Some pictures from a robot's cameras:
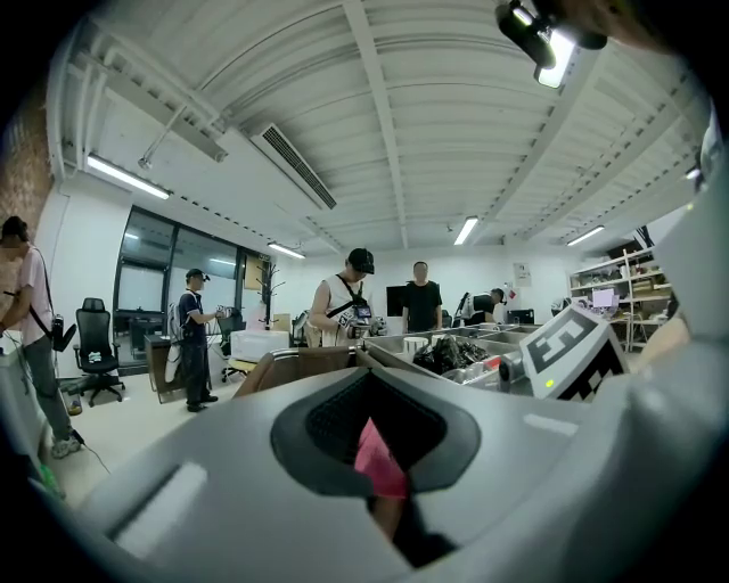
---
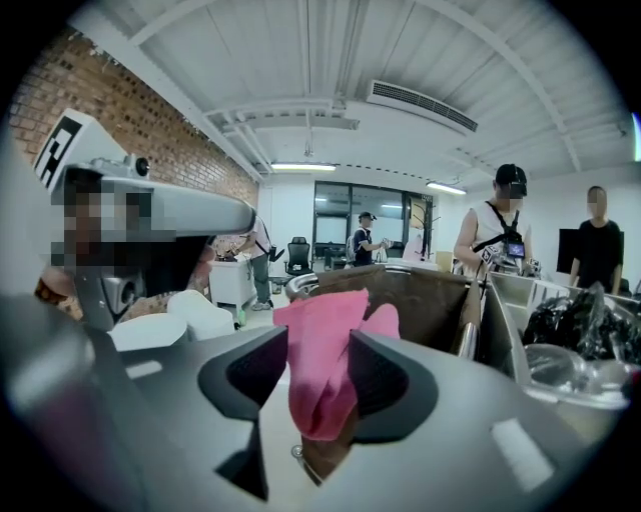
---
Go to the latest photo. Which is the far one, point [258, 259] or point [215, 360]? Point [258, 259] is more distant.
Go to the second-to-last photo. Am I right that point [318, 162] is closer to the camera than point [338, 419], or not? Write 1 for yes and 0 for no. 0
